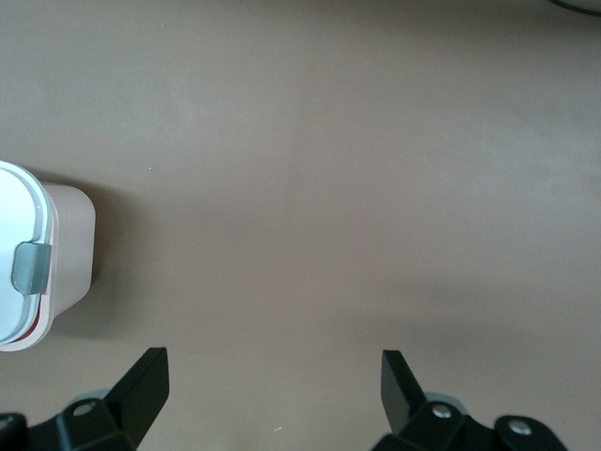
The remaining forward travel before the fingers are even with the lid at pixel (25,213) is 11.2 inches.
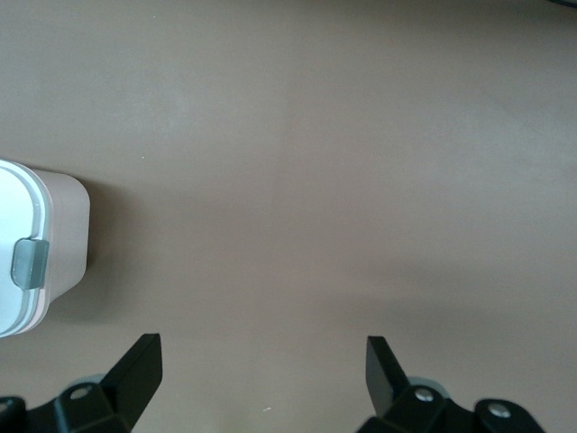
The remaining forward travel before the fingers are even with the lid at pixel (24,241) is 10.9 inches.
